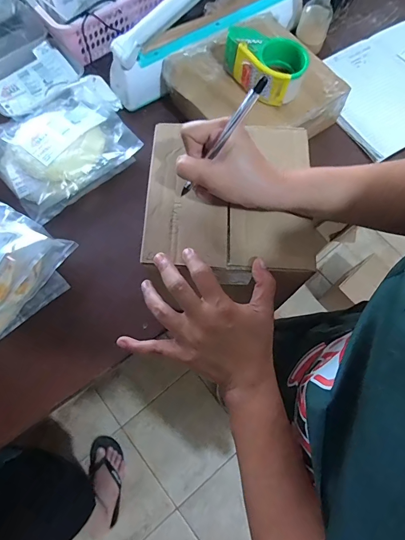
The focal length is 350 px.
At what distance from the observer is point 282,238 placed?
1.186ft

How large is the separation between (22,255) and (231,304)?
35.0 centimetres

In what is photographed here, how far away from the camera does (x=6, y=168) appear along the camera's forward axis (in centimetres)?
60.4

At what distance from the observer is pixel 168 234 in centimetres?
36.0

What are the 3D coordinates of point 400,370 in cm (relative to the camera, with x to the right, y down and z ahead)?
(11.2, 5.6, 19.6)

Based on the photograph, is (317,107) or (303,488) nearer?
(303,488)

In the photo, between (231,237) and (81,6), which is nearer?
(231,237)

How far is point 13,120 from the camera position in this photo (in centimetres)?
63.1

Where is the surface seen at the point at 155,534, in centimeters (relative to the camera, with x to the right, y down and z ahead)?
(-14.0, 79.6, 105.9)

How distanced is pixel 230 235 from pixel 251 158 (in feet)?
0.267

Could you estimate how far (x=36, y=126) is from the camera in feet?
2.023

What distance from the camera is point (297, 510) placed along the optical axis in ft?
0.870

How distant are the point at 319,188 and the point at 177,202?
14.4 centimetres

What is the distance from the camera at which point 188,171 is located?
322 mm

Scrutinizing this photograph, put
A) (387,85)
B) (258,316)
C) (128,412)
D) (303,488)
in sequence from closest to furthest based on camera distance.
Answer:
(303,488) < (258,316) < (387,85) < (128,412)

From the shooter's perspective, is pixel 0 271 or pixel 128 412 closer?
pixel 0 271

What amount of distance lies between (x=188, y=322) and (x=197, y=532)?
1077mm

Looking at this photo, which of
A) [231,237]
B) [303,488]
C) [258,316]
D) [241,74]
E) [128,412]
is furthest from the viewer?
[128,412]

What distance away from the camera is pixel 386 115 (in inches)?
25.91

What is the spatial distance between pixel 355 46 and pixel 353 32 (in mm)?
51

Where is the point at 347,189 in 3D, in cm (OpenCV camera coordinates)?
(13.5, -7.5, 32.2)

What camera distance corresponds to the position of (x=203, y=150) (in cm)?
33.2

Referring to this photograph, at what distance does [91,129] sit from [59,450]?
37.92 inches
